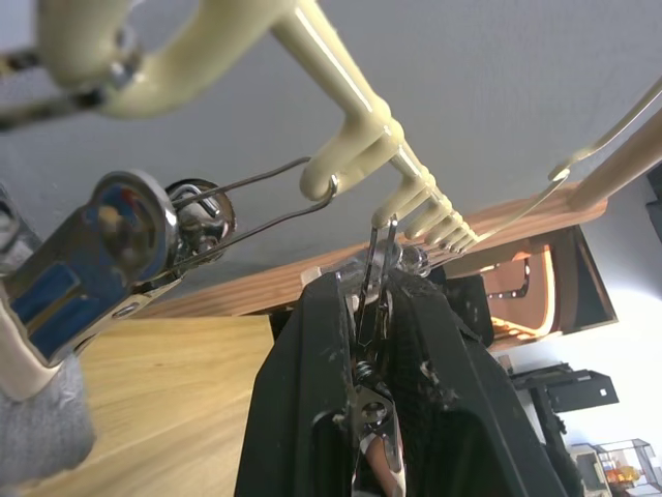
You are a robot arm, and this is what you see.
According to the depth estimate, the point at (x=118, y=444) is two hundred ninety-five millimetres from the camera.
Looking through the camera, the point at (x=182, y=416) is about three hundred sixty-nine millimetres away.
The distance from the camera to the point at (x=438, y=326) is seventy millimetres.
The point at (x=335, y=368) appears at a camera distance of sixty-three millimetres.
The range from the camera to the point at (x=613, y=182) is three hundred sixty-three millimetres.
